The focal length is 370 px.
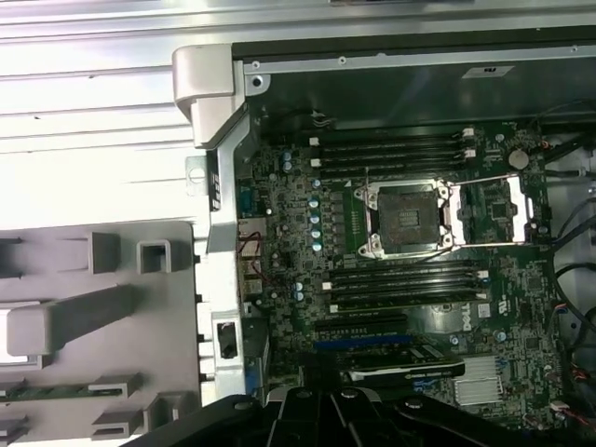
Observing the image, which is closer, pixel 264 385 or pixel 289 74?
pixel 289 74

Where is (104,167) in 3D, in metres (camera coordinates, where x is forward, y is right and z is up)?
(0.374, -0.197, 0.062)

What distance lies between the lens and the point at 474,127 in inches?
14.42

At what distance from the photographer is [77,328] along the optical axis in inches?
10.39

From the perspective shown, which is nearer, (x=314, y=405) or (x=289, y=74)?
(x=314, y=405)

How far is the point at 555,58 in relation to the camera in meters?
0.217

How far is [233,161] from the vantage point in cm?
22.3

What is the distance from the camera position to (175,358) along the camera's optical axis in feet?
1.192

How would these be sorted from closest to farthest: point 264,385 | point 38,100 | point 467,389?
point 264,385 < point 467,389 < point 38,100

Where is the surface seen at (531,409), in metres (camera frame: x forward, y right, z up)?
(0.359, 0.230, -0.179)

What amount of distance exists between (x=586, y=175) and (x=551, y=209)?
0.171 ft

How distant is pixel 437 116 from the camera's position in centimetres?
34.6

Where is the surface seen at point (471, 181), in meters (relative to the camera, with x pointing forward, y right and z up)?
(0.336, 0.159, 0.043)

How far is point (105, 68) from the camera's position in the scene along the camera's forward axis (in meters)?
0.379

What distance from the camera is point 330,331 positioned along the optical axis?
1.159 feet

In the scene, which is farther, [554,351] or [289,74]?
[554,351]

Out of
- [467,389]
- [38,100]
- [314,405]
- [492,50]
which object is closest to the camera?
[314,405]

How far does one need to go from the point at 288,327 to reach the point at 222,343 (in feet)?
0.515

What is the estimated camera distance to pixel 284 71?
0.212m

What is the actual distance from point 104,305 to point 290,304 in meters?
0.163

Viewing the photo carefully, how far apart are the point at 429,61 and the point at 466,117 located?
0.537 feet

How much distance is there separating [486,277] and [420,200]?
0.310ft

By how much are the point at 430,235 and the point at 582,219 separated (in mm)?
168
